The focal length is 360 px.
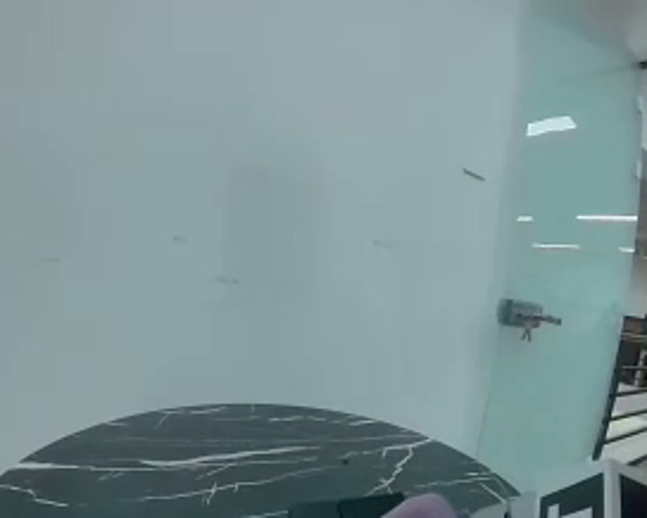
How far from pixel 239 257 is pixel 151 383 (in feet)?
1.13

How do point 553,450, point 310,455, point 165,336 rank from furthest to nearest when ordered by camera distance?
point 553,450
point 165,336
point 310,455

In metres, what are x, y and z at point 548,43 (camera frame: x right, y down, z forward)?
(0.750, -0.827, 1.103)

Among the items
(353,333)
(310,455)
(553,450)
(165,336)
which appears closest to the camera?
(310,455)

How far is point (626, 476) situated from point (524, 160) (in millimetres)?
1144

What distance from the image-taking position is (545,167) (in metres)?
1.08

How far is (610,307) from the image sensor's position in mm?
1175

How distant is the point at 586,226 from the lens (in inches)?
44.58

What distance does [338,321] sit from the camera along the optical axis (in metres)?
0.89

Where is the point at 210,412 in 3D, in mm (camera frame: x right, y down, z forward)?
(-257, 321, 736)

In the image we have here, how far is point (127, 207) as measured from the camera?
2.547 feet

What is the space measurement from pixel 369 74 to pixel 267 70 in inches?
10.12

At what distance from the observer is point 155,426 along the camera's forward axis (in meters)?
0.63

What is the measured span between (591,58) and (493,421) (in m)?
1.48

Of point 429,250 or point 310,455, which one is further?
point 429,250

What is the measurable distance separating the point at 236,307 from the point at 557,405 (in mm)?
1182

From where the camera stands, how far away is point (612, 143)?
1188 mm

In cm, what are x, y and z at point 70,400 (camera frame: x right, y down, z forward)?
(-58.2, 28.0, 71.1)

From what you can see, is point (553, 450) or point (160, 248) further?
point (553, 450)

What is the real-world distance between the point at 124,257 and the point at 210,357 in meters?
0.29

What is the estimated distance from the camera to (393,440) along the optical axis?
645 mm

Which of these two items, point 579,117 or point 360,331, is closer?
point 360,331

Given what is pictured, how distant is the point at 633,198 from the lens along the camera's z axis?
4.045ft
